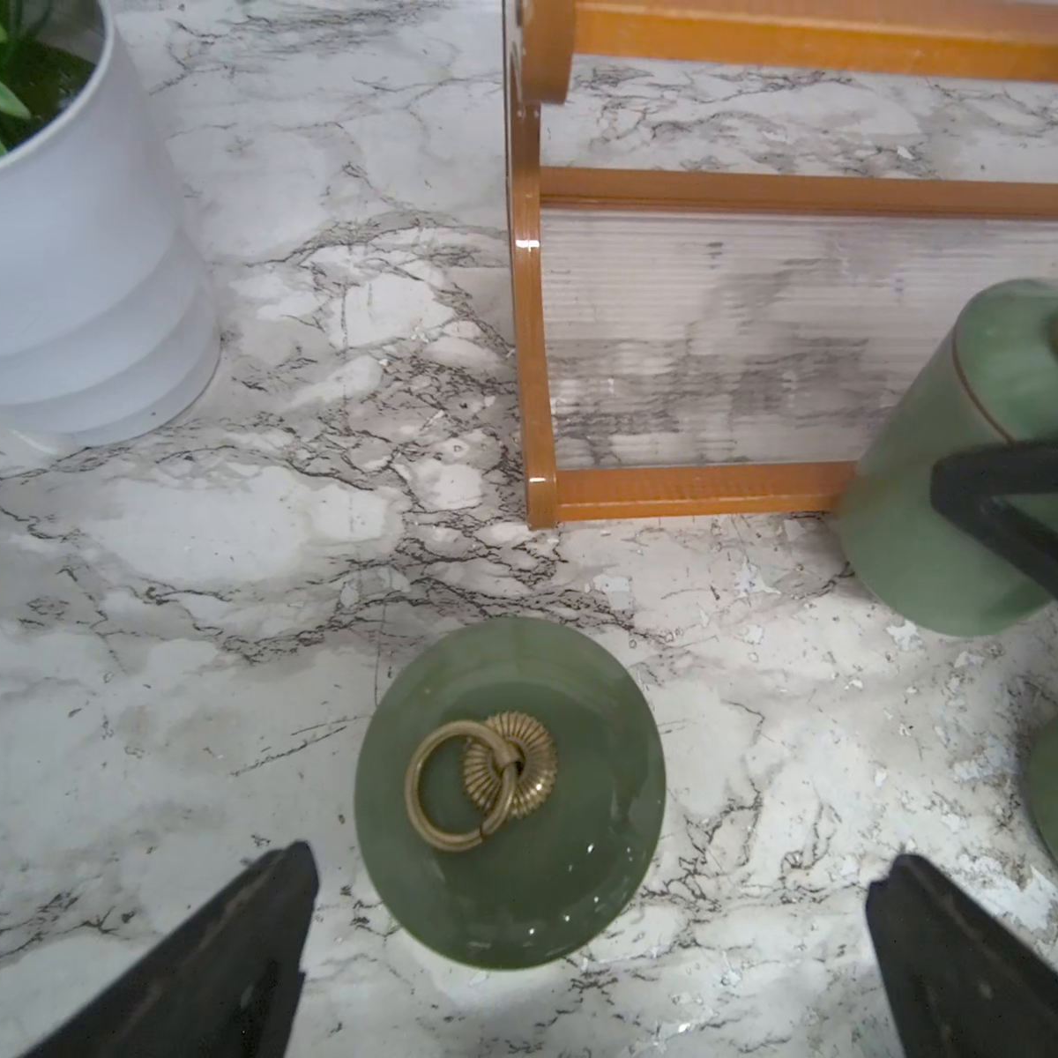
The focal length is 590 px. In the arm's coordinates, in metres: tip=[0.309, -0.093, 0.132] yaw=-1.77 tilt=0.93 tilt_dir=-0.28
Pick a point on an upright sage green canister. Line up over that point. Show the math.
Upright sage green canister: at (512, 791)
Where the gripper would land: (568, 868)
Gap right in the picture ≈ -0.013 m
Gap up in the picture ≈ 0.014 m
Picture right, in the arm's axes = (cos(yaw), sin(yaw)) = (cos(-1.77), sin(-1.77)) = (-0.198, -0.980)
Picture up, in the arm's axes = (-sin(yaw), cos(yaw)) = (0.980, -0.198)
Move = gap right · picture right + gap up · picture up = -0.013 · (-0.198, -0.980) + 0.014 · (0.980, -0.198) = (0.016, 0.010) m
Goal = tip + move = (0.309, -0.093) + (0.016, 0.010) = (0.325, -0.083) m
Length of the move = √(0.016² + 0.010²) = 0.019 m
Lined up before the move (within 0.02 m)? 0.019 < 0.02, so yes
